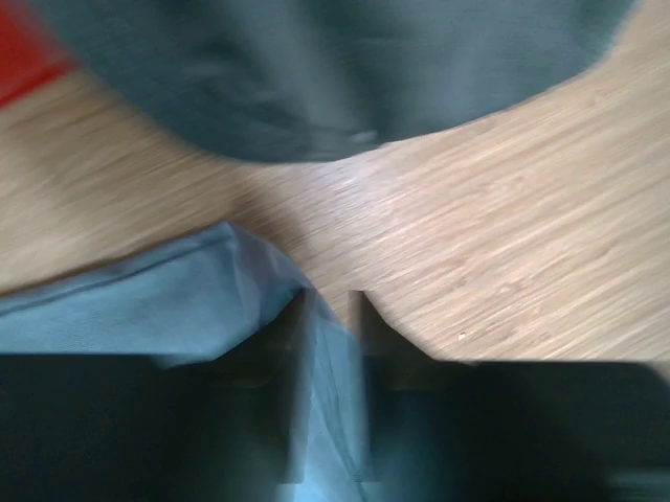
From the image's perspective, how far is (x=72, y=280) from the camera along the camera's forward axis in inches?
6.05

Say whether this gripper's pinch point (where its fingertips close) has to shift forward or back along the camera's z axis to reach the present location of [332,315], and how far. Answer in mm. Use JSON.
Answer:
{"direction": "forward", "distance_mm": 46}

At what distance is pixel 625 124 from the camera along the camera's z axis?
7.91 inches

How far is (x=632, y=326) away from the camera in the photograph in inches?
10.61

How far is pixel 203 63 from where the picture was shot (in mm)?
58

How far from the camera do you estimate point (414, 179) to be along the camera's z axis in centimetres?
17.9

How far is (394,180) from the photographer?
0.580 ft

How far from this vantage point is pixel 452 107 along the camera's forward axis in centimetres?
9.2

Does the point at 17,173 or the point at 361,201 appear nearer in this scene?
the point at 17,173

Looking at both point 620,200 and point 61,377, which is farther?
point 620,200

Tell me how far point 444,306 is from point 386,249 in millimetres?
51

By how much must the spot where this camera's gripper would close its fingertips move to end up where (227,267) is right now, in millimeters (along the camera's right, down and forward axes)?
(-42, -11, 20)

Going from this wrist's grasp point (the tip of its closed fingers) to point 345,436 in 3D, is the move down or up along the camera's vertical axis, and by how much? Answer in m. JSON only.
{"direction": "down", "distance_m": 0.089}

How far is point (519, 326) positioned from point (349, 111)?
0.661ft

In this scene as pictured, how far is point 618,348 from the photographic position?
275mm

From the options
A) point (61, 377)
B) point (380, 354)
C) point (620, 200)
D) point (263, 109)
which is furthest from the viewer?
point (620, 200)

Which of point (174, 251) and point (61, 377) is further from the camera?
point (174, 251)

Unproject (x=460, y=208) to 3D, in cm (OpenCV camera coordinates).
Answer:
(5.8, -2.0, 19.2)

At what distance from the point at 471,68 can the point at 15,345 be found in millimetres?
184

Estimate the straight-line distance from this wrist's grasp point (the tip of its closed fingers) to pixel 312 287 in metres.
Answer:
0.038

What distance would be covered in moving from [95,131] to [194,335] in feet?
0.291

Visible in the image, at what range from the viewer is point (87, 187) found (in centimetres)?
14.3

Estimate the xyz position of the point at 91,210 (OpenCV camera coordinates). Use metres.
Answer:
(-0.088, -0.014, 0.147)

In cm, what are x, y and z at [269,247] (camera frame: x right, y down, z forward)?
(-2.8, -0.1, 17.1)

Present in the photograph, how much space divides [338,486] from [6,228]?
210 mm

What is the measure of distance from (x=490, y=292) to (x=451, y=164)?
7.8cm

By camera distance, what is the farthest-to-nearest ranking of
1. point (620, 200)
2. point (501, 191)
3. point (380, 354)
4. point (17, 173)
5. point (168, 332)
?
point (620, 200) > point (501, 191) > point (168, 332) > point (17, 173) > point (380, 354)
